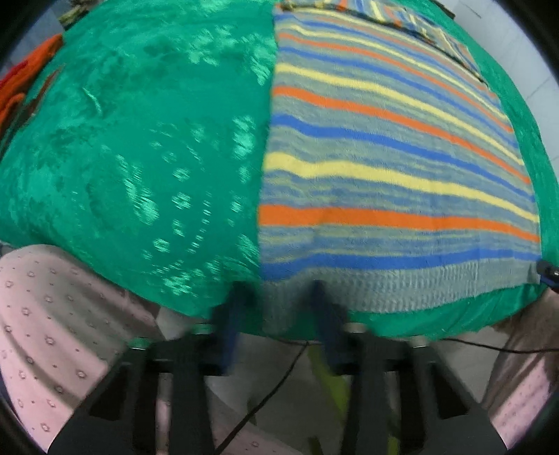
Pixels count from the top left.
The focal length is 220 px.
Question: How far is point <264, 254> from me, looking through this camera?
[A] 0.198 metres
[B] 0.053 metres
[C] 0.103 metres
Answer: C

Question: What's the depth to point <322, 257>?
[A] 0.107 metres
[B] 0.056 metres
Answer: A

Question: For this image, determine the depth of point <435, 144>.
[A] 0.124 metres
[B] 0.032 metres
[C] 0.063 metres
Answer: A

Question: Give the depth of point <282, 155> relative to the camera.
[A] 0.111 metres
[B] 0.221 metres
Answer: A

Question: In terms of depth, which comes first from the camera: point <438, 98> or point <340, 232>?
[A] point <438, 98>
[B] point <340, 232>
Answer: B

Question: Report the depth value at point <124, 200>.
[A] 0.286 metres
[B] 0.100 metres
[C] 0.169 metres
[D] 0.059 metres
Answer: B

